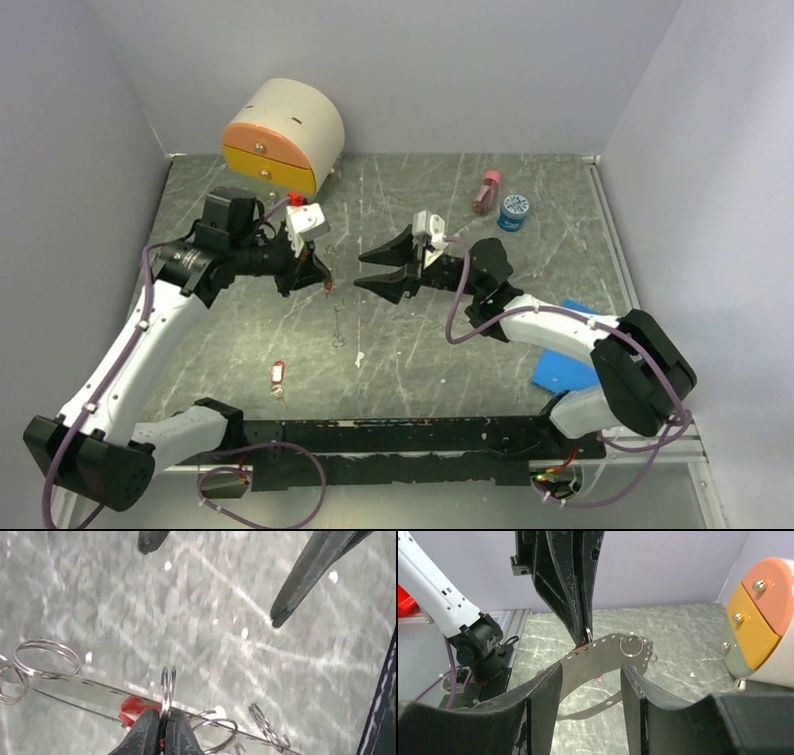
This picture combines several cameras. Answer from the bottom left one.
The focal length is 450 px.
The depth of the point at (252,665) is 41.2 centimeters.
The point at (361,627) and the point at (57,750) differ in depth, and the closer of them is the point at (57,750).
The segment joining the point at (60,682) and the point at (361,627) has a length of 28.4 centimeters.
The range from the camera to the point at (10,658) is 38.7 centimeters.
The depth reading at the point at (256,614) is 42.4 centimeters.
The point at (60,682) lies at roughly 38.8 centimeters from the camera.
